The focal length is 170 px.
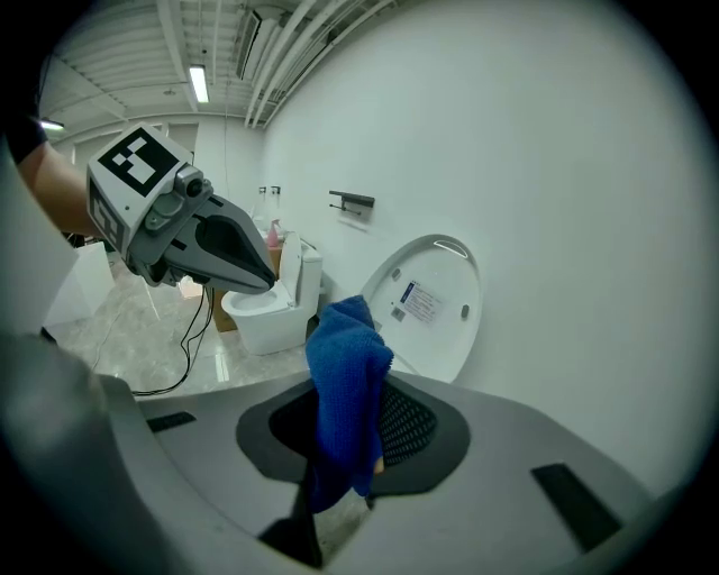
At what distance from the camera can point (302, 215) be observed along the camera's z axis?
148.5cm

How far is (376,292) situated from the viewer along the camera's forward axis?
682mm

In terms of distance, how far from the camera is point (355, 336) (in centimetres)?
8.6

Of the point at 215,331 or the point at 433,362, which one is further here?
the point at 215,331

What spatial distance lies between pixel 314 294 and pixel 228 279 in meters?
0.959

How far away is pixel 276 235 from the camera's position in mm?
1234

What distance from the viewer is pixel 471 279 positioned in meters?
0.464

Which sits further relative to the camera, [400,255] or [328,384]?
[400,255]

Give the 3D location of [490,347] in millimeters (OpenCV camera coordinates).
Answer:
(448, 205, 472)

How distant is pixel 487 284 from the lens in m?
0.470

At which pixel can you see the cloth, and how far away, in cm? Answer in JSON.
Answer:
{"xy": [347, 393], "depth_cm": 6.6}

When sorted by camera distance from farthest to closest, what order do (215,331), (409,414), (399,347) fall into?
(215,331)
(399,347)
(409,414)

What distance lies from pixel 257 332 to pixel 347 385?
44.70 inches

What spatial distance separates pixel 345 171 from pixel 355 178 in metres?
0.129

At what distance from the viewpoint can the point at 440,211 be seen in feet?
1.823

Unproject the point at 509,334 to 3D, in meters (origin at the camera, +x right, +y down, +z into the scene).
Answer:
(0.480, 0.149, 0.423)

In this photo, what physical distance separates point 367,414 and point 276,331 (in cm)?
114.7

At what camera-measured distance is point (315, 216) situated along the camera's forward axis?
1.297 metres
